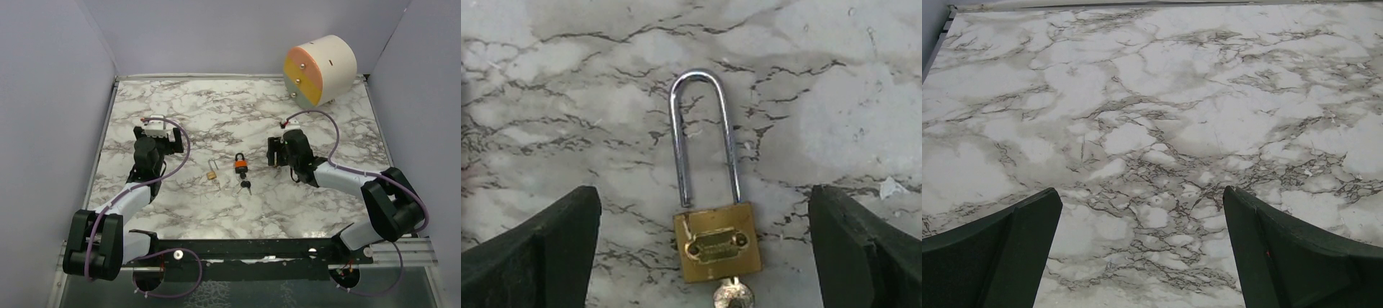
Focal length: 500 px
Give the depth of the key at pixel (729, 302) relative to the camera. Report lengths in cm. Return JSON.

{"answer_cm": 18.8}

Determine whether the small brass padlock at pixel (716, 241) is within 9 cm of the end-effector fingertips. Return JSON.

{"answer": true}

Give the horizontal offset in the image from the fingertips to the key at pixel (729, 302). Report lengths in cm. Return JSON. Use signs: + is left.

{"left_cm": -0.8}

